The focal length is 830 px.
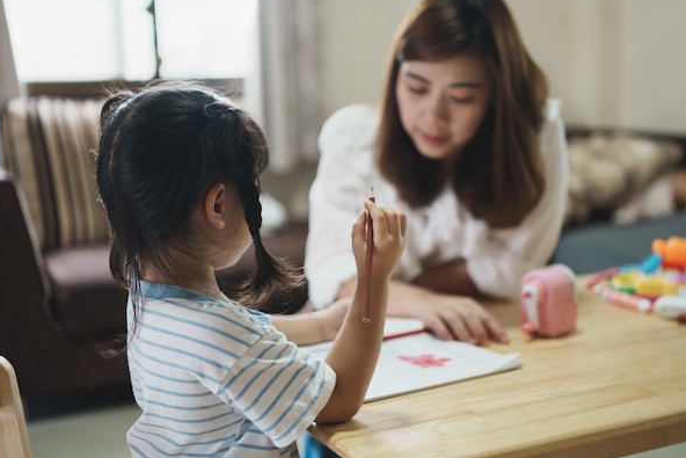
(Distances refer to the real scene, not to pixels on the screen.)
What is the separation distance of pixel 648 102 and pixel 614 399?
3.07 m

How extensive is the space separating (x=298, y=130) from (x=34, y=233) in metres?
1.32

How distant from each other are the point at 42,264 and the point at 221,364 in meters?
1.91

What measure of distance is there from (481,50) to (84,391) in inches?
72.1

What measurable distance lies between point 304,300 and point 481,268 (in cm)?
122

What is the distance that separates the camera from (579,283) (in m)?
1.66

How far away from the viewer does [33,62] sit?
3.40 m

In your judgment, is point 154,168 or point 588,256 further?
point 588,256

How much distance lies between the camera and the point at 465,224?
5.52 ft

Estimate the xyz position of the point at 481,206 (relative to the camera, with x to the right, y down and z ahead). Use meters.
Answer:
(0.28, -0.04, 1.66)

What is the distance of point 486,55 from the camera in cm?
154

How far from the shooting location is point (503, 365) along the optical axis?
114 cm

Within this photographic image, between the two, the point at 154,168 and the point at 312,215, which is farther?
the point at 312,215

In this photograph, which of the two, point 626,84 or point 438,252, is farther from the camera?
point 626,84

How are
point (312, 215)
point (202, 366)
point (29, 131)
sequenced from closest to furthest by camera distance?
1. point (202, 366)
2. point (312, 215)
3. point (29, 131)

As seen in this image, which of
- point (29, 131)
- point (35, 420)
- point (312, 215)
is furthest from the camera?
point (29, 131)

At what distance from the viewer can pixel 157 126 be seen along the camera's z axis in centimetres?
89

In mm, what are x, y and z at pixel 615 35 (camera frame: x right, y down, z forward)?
(1281, -908, 3909)

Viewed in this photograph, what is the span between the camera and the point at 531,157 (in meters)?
1.63

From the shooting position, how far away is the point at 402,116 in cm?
161

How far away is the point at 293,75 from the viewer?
3575 millimetres

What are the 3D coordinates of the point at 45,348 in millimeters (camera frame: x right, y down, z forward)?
(-875, 351, 2459)

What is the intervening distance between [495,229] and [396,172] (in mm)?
231
